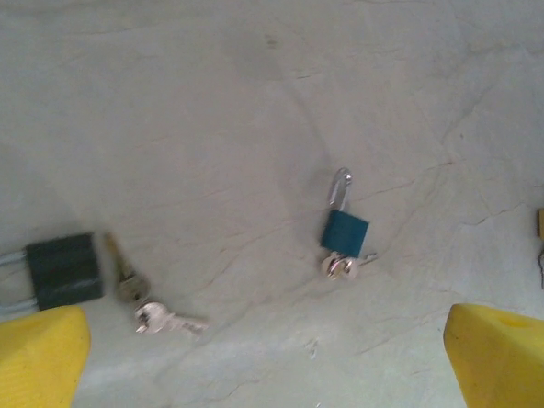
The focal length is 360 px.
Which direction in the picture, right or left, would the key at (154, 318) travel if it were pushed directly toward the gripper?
right

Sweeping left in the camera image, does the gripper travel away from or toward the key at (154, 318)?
toward

